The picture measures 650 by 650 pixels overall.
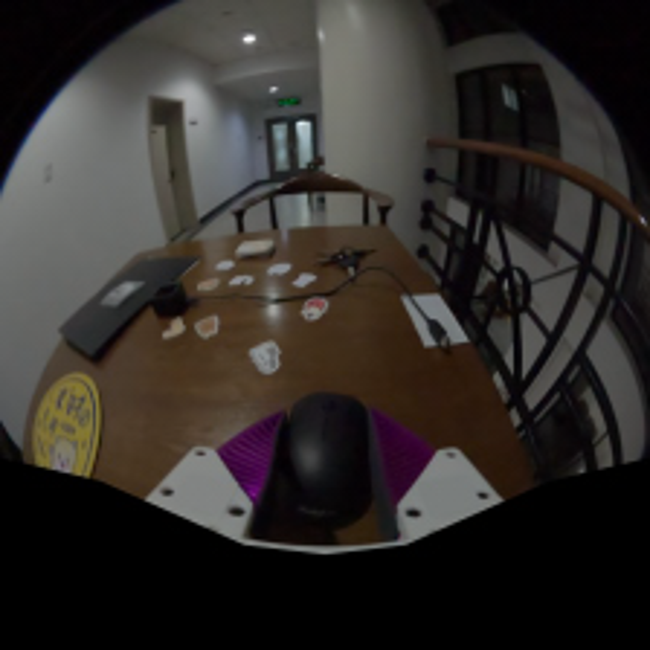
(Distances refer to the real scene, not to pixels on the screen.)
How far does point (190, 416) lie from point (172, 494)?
0.151m

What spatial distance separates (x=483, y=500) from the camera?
0.064 metres

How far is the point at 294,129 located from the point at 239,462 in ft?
22.396

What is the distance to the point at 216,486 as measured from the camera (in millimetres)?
80

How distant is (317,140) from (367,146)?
5.369 metres

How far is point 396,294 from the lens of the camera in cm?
34.7

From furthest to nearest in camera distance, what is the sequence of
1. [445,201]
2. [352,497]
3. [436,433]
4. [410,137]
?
[445,201] → [410,137] → [436,433] → [352,497]

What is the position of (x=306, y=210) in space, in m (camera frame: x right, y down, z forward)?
(-0.303, -1.785, 3.710)

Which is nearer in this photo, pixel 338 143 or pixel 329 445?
pixel 329 445

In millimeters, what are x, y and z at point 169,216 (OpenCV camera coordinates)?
(-2102, -1457, 2720)

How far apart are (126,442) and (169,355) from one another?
12.5cm

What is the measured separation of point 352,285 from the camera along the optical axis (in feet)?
1.202

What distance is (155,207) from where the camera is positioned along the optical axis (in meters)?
2.091

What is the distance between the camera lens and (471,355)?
24.8 cm

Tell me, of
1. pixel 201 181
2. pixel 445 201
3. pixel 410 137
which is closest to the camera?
pixel 410 137

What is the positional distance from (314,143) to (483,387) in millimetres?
6717

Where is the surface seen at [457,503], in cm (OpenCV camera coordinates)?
(5.0, 6.8, 6.7)

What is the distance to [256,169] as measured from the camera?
5480 millimetres

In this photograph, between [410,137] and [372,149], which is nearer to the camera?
[410,137]

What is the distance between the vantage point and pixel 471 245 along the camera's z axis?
0.891m

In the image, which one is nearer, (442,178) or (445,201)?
(442,178)

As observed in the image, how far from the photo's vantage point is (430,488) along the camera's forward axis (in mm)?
80

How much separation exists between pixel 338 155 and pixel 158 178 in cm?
252.7
